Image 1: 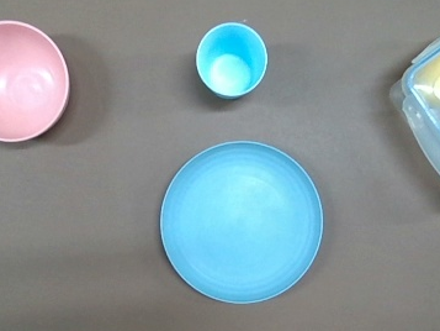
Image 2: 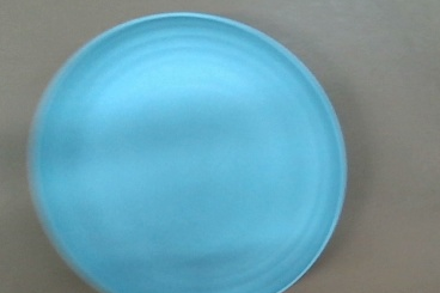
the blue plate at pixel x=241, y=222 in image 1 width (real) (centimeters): 20.3
